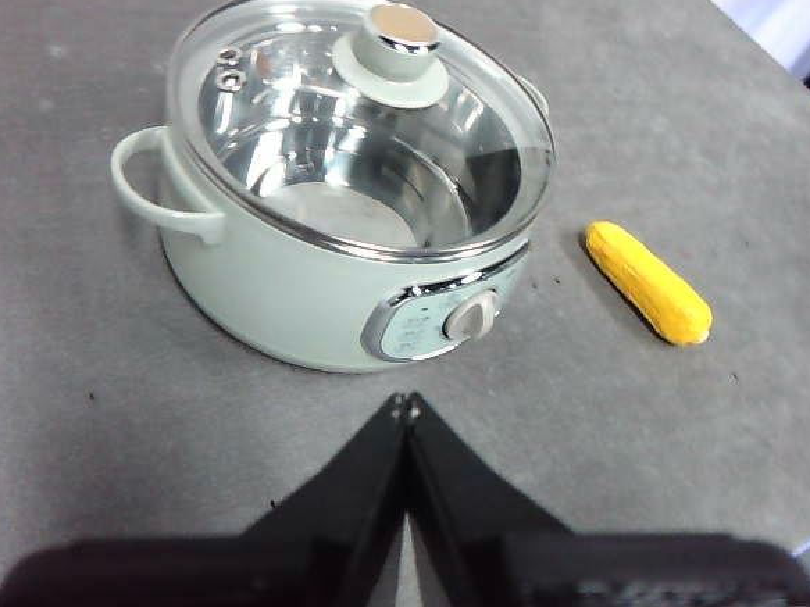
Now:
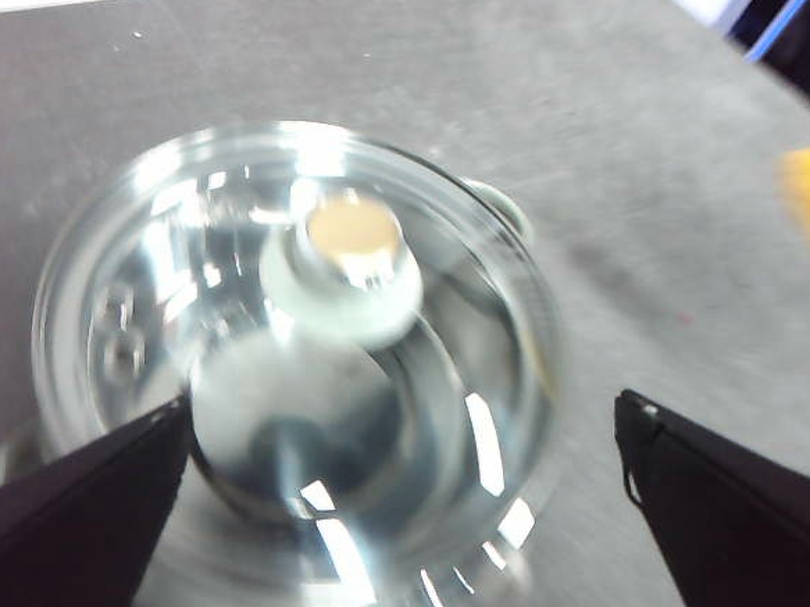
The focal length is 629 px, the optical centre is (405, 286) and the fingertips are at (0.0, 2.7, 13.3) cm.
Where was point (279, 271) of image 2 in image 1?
[348, 58]
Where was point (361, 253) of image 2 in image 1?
[405, 39]
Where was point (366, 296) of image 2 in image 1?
[405, 77]
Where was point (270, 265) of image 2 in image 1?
[341, 53]
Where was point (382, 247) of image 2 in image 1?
[422, 38]
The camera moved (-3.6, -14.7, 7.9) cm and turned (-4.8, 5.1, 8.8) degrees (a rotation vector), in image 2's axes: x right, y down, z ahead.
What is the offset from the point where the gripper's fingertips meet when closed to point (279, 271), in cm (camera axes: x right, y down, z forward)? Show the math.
Match in image 1: (348, 58)
Lens distortion: small
Corrected for the turn = (348, 58) rotated by (4.8, -5.1, -8.8) degrees = (248, 9)
Parallax in y = 9 - 271 = -262 px
Pixels from centre = 9 - 286 = -277 px
Depth = (focal length * move down - pixels from centre * move ahead) / parallax = (629 * (-14.7) - (-277) * 7.9) / (-262) = (-9246.3 - (-2188.3)) / (-262) = -7058 / (-262) = 26.9 cm
Right of the camera = (x - centre x) * depth / focal length = (279 - 405) * 26.9 / 629 = -5.4 cm
Down from the camera = (y - centre y) * depth / focal length = (271 - 286) * 26.9 / 629 = -0.6 cm
Offset = (right, down, depth) - fingertips = (-5.4, -0.6, 26.9) - (0.0, 2.7, 13.3) = (-5.4, -3.3, 13.6) cm
Between the fingers? no
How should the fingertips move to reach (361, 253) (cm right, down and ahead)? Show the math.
Match in image 1: (405, 39)
Lens distortion: small
Corrected for the turn = (405, 39) rotated by (4.8, -5.1, -8.8) degrees = (304, -18)
Parallax in y = -18 - 253 = -271 px
Pixels from centre = -18 - 286 = -304 px
Depth = (focal length * move down - pixels from centre * move ahead) / parallax = (629 * (-14.7) - (-304) * 7.9) / (-271) = (-9246.3 - (-2401.6)) / (-271) = -6844.7 / (-271) = 25.3 cm
Right of the camera = (x - centre x) * depth / focal length = (361 - 405) * 25.3 / 629 = -1.8 cm
Down from the camera = (y - centre y) * depth / focal length = (253 - 286) * 25.3 / 629 = -1.3 cm
Offset = (right, down, depth) - fingertips = (-1.8, -1.3, 25.3) - (0.0, 2.7, 13.3) = (-1.8, -4.0, 12.0) cm
Between the fingers? no
